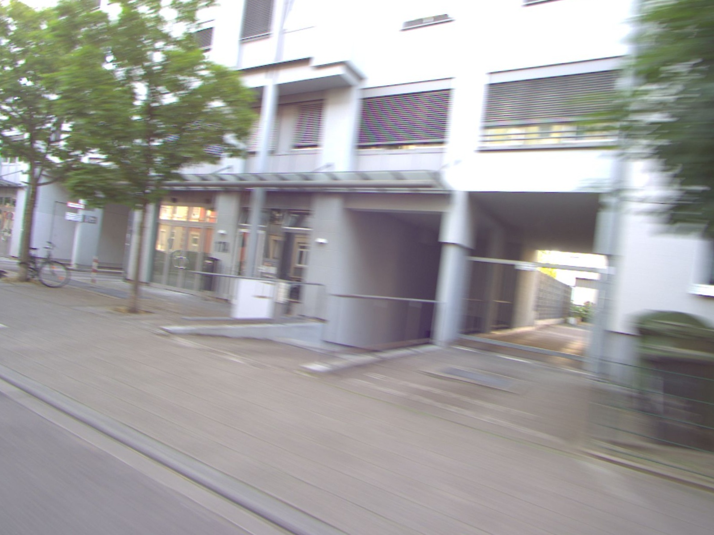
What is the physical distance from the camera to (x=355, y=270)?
498 inches

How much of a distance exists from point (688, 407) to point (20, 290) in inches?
531

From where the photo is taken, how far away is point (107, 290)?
1353 cm

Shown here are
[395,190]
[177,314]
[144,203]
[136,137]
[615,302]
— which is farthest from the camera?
[395,190]

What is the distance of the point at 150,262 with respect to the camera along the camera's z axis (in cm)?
1633

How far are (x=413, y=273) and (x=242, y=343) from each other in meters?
8.74

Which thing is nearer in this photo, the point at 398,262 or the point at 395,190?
the point at 395,190

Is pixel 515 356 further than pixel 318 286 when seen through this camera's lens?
No

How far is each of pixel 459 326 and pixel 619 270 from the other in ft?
12.5

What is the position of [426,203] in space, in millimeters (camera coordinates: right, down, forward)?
(1673, -1470, 10667)

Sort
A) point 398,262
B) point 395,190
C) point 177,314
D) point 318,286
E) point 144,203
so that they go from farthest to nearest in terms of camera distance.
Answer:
point 398,262
point 318,286
point 395,190
point 177,314
point 144,203

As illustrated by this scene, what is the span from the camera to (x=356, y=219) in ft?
40.7

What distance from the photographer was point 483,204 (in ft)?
37.5

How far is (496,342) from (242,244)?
8.54 m

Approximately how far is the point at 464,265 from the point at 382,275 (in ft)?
11.8

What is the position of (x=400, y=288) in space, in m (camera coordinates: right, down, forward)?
(1.52, 0.70, 15.25)

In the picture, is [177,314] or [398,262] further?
[398,262]

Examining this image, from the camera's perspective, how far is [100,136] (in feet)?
24.6

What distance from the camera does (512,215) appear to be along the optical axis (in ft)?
40.6

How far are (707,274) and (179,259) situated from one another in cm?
1468

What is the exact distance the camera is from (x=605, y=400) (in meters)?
6.81

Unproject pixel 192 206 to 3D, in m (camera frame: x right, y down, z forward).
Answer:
(-5.70, -2.04, 15.38)

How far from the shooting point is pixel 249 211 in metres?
14.8
